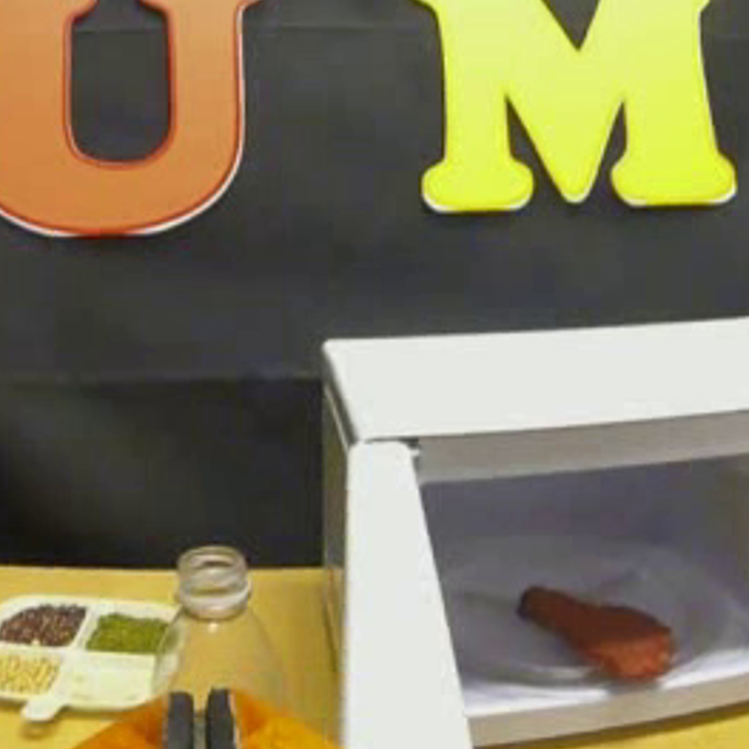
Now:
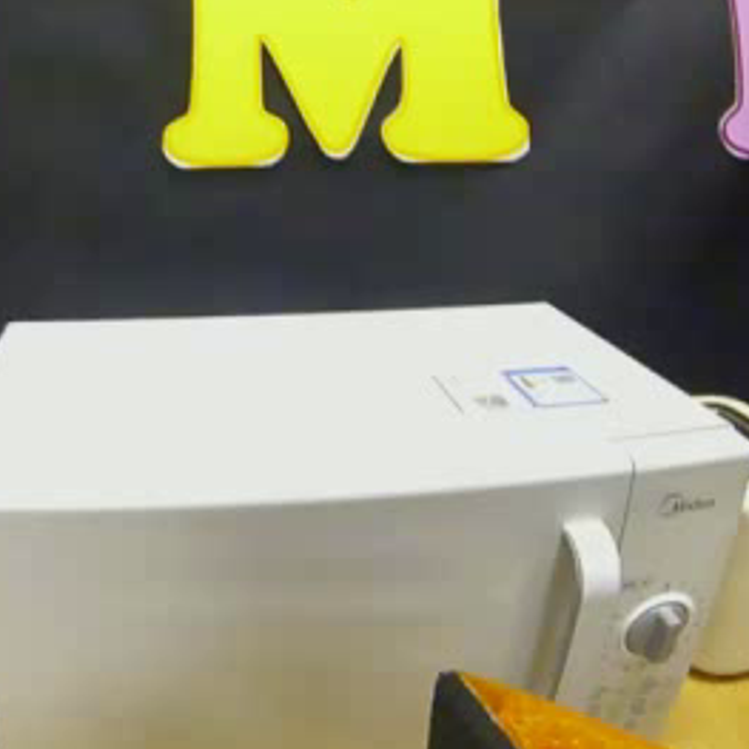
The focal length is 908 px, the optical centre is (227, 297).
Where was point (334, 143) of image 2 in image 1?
[572, 188]
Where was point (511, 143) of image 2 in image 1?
[721, 187]
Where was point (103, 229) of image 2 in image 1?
[362, 268]
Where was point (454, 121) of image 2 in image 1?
[672, 167]
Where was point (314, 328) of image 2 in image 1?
[619, 336]
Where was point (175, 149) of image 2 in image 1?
[433, 194]
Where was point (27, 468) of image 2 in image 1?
[474, 429]
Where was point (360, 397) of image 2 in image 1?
[703, 375]
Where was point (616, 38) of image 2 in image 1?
out of view
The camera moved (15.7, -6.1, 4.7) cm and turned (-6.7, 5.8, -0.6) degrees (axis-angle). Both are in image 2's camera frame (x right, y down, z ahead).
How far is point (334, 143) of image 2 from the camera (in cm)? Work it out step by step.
Same point in image 1: (572, 188)
Lens distortion: too large to triangulate
Depth by eye ≈ 79.7 cm
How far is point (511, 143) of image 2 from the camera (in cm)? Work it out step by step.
Same point in image 1: (721, 187)
Lens distortion: too large to triangulate
Depth by eye ≈ 81.4 cm
